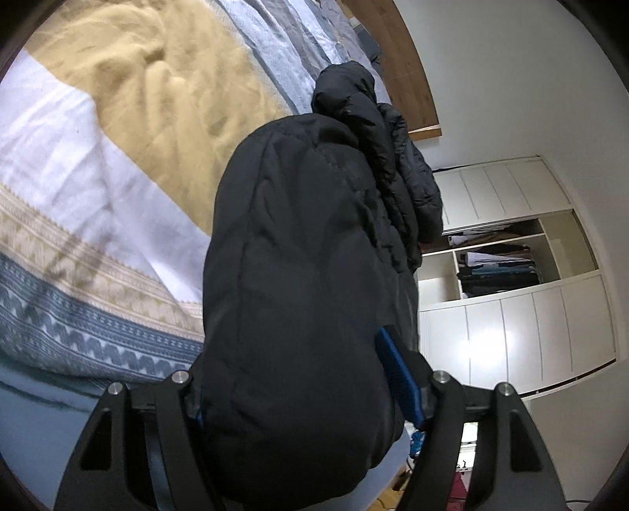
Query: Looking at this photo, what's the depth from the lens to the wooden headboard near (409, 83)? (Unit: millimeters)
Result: about 1405 millimeters
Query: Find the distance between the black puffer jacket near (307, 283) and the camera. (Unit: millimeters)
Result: about 101 millimeters
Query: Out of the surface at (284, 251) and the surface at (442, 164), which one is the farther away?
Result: the surface at (442, 164)
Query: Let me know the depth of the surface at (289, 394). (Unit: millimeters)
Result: about 76 millimeters
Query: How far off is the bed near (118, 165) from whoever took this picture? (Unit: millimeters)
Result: about 73 millimeters
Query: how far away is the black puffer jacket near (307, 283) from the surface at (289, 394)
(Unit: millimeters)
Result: about 45 millimeters
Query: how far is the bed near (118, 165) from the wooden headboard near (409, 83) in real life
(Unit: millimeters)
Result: about 2112 millimeters
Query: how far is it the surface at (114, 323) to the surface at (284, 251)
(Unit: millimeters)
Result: about 79 millimeters
